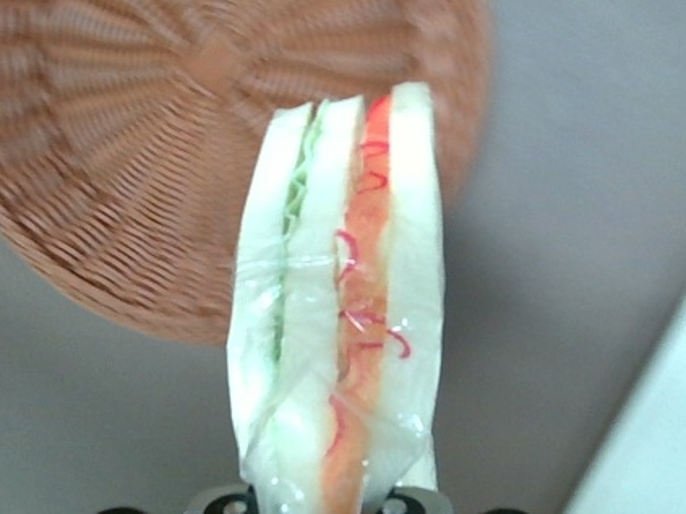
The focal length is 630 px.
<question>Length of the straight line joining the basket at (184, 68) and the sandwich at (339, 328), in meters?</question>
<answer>0.261 m.</answer>
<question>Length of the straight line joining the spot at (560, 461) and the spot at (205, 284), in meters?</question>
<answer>0.235 m.</answer>
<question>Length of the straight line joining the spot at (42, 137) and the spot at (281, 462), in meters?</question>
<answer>0.319 m.</answer>
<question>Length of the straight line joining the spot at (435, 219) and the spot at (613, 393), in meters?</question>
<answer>0.253 m.</answer>
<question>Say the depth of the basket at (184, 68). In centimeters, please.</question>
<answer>35.6 cm.</answer>
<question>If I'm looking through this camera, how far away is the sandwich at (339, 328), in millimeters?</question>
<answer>141 mm.</answer>
